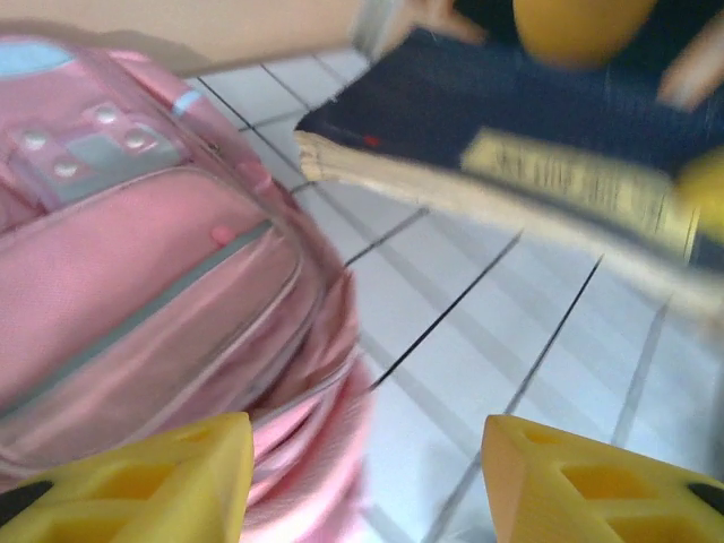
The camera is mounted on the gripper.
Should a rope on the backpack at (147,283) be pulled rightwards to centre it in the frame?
yes
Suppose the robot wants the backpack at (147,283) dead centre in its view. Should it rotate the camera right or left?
left
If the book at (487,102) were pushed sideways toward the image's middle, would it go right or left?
left
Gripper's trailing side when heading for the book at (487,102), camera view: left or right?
left
